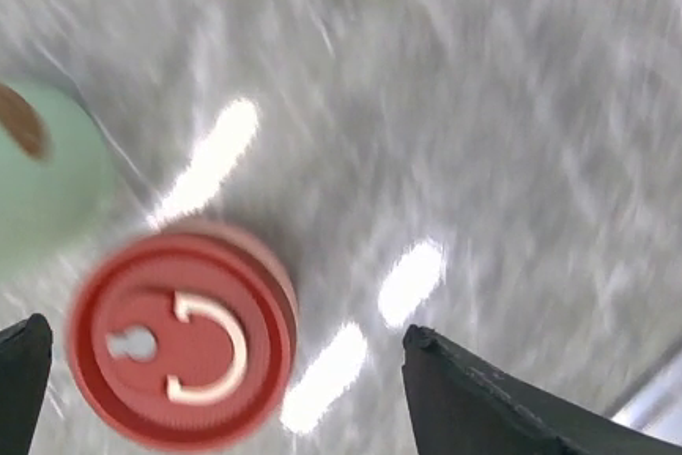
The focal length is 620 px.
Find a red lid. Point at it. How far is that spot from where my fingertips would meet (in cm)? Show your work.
Where the fingertips would meet: pixel (225, 337), depth ≈ 14.9 cm
Red lid: pixel (183, 329), depth ≈ 30.4 cm
Forward = object depth - fingertip depth = 30.4 - 14.9 = 15.5 cm
Right of the fingertips ≈ -2.7 cm
Down from the fingertips ≈ 1.5 cm
Total distance = √(forward² + right² + down²) = √(15.5² + (-2.7)² + 1.5²) = 15.8 cm
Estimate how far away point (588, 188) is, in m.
0.326
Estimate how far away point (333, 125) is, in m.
0.336
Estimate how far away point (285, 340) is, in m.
0.297
